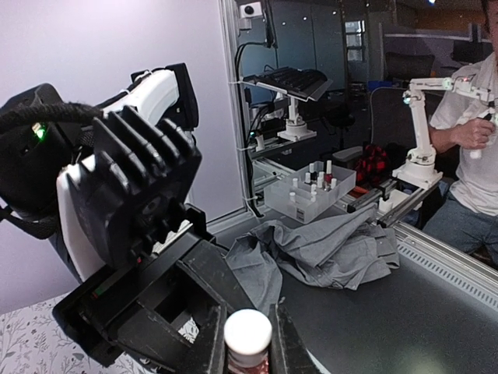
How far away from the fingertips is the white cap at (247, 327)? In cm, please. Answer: roughly 2.0 cm
